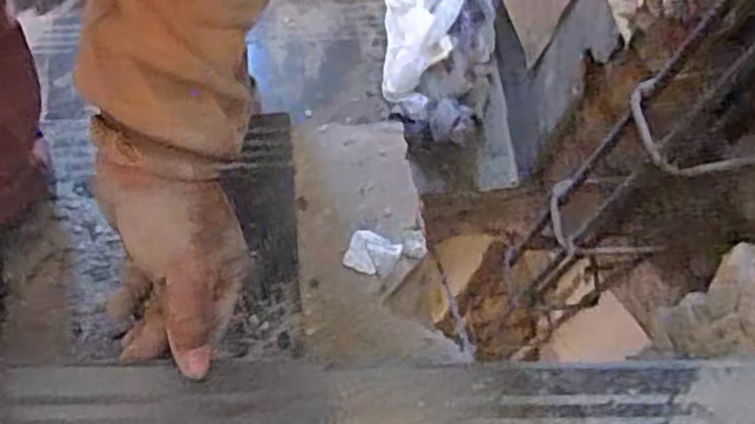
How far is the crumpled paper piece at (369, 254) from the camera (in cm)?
66.1
